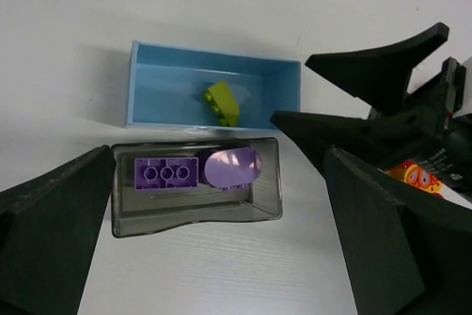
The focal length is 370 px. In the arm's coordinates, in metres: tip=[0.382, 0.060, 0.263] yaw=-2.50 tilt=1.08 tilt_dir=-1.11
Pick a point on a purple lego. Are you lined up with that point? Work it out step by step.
Purple lego: at (158, 173)
Spot straight below the gripper: (152, 167)
Gap right in the image ≈ 0.007 m
Gap up in the image ≈ -0.006 m
Image right, in the arm's axes = (cos(yaw), sin(yaw)) = (cos(-2.50), sin(-2.50)) = (-0.801, -0.598)
Image up, in the arm's axes = (-sin(yaw), cos(yaw)) = (0.598, -0.801)
Move = gap right × image right + gap up × image up = 0.007 × (-0.801, -0.598) + (-0.006) × (0.598, -0.801) = (-0.009, 0.001) m
Target = tip + move = (0.382, 0.060) + (-0.009, 0.001) = (0.373, 0.061) m
Length of the move = √((-0.009)² + 0.001²) = 0.009 m
Lined up (within 0.02 m)? 0.009 < 0.02, so yes
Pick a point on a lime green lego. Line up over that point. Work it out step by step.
Lime green lego: at (225, 107)
Spot straight below the gripper: (152, 167)
Gap right in the image ≈ 0.072 m
Gap up in the image ≈ 0.061 m
Image right, in the arm's axes = (cos(yaw), sin(yaw)) = (cos(-2.50), sin(-2.50)) = (-0.801, -0.598)
Image up, in the arm's axes = (-sin(yaw), cos(yaw)) = (0.598, -0.801)
Move = gap right × image right + gap up × image up = 0.072 × (-0.801, -0.598) + 0.061 × (0.598, -0.801) = (-0.021, -0.092) m
Target = tip + move = (0.382, 0.060) + (-0.021, -0.092) = (0.361, -0.032) m
Length of the move = √((-0.021)² + (-0.092)²) = 0.094 m
Lined up before moving (within 0.02 m)? 0.094 ≥ 0.02, so no
